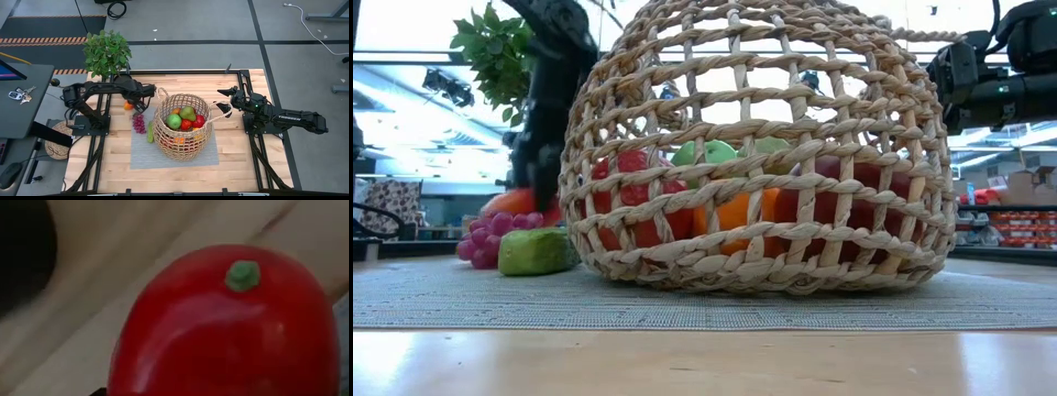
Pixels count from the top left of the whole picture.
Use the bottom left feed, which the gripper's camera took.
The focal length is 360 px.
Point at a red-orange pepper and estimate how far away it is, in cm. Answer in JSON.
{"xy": [224, 393], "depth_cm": 7.4}
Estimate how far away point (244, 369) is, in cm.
7.2
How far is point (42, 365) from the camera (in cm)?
20.5
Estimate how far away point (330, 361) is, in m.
0.079
